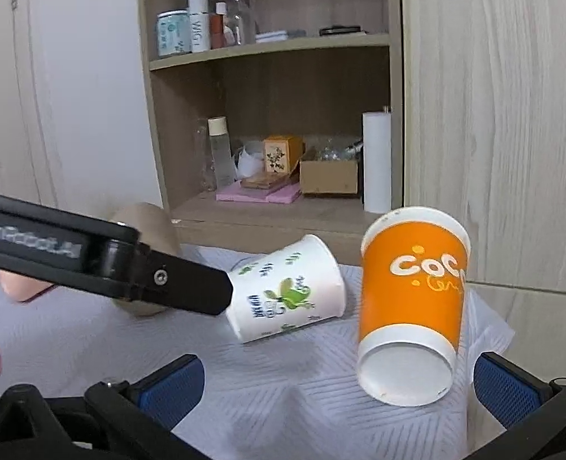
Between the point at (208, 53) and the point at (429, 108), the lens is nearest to the point at (429, 108).
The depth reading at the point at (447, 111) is 0.513 meters.
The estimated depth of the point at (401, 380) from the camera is 0.229 meters.
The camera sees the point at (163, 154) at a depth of 0.831 meters.
